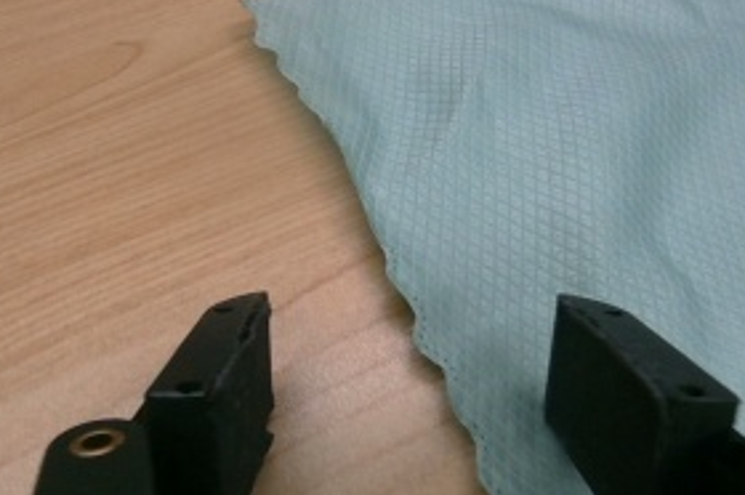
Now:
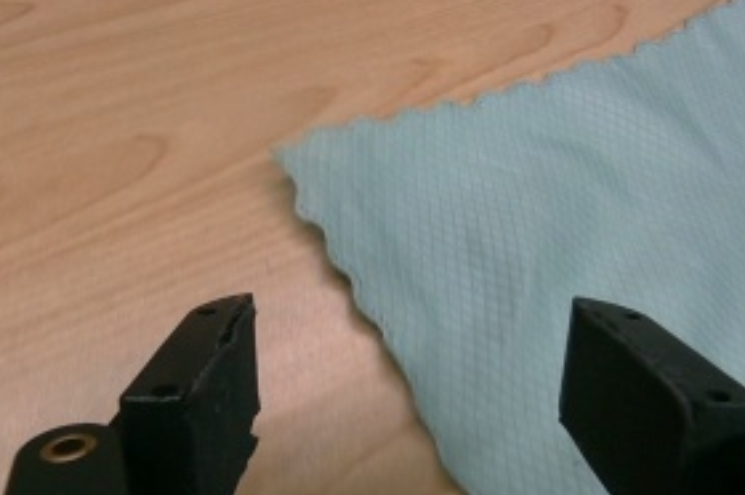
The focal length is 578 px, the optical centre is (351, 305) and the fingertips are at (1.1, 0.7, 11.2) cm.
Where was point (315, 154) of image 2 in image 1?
[279, 3]
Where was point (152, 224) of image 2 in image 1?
[125, 109]
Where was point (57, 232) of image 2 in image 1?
[37, 120]
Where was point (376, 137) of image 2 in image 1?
out of view
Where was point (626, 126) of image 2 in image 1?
out of view
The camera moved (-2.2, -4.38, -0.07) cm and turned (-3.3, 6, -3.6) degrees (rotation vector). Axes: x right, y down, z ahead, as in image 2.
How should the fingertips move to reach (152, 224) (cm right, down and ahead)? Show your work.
Same point in image 1: (125, 109)
Lens distortion: small
Corrected for the turn = (125, 109) rotated by (3.3, -6, 3.6) degrees = (61, 44)
Parallax in y = 44 - 224 = -180 px
Pixels from centre = 44 - 305 = -261 px
Depth = (focal length · move down - pixels from centre · move ahead) / parallax = (578 · (-4.38) - (-261) · (-0.07)) / (-180) = (-2531.64 - 18.27) / (-180) = -2549.91 / (-180) = 14.2 cm
Right of the camera = (x - centre x) · depth / focal length = (152 - 351) · 14.2 / 578 = -4.9 cm
Down from the camera = (y - centre y) · depth / focal length = (224 - 305) · 14.2 / 578 = -2.0 cm
From the fingertips = (right, down, depth) - fingertips = (-4.9, -2.0, 14.2) - (1.1, 0.7, 11.2) = (-6.0, -2.7, 3.0) cm
If I closed now, would that point be between the fingertips? no
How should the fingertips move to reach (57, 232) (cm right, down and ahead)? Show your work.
Same point in image 1: (37, 120)
Lens distortion: small
Corrected for the turn = (37, 120) rotated by (3.3, -6, 3.6) degrees = (-40, 46)
Parallax in y = 46 - 232 = -186 px
Pixels from centre = 46 - 305 = -259 px
Depth = (focal length · move down - pixels from centre · move ahead) / parallax = (578 · (-4.38) - (-259) · (-0.07)) / (-186) = (-2531.64 - 18.13) / (-186) = -2549.77 / (-186) = 13.7 cm
Right of the camera = (x - centre x) · depth / focal length = (57 - 351) · 13.7 / 578 = -7.0 cm
Down from the camera = (y - centre y) · depth / focal length = (232 - 305) · 13.7 / 578 = -1.7 cm
From the fingertips = (right, down, depth) - fingertips = (-7.0, -1.7, 13.7) - (1.1, 0.7, 11.2) = (-8.1, -2.4, 2.5) cm
If I closed now, would that point be between the fingertips? no
